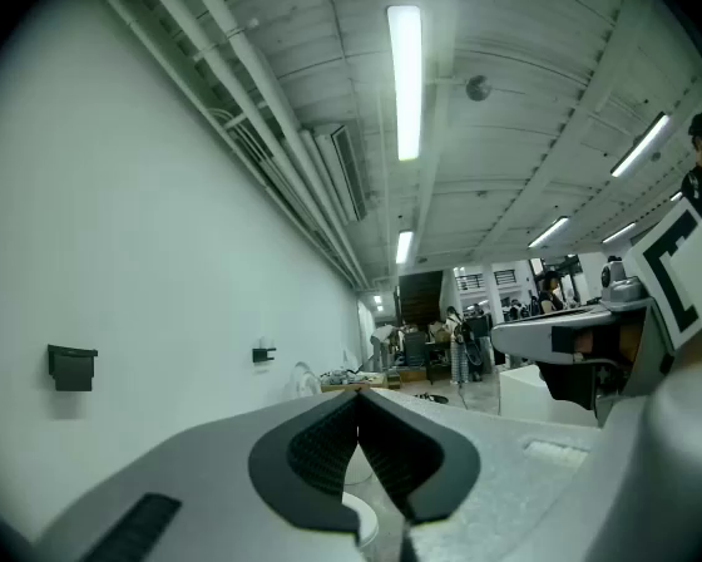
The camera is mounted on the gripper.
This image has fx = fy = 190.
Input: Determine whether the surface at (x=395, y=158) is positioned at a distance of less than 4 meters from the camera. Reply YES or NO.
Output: YES
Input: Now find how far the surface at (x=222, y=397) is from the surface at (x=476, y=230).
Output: 4.32 meters
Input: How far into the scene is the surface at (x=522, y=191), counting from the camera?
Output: 2.14 meters
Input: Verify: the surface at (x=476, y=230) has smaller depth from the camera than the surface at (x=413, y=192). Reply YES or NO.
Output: NO
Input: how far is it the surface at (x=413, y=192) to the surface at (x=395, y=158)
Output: 0.62 meters
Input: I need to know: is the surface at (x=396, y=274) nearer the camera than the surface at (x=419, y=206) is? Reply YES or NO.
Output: NO
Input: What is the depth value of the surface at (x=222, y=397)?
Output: 0.88 meters
